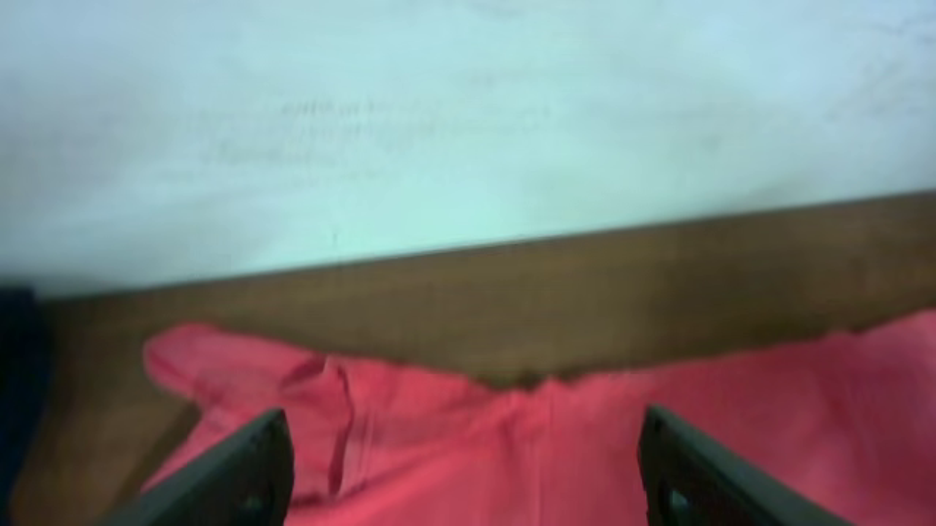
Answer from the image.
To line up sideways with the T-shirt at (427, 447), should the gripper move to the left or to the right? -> left
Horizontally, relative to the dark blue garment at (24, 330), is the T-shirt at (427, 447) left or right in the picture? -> right
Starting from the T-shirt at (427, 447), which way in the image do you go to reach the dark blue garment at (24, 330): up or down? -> up
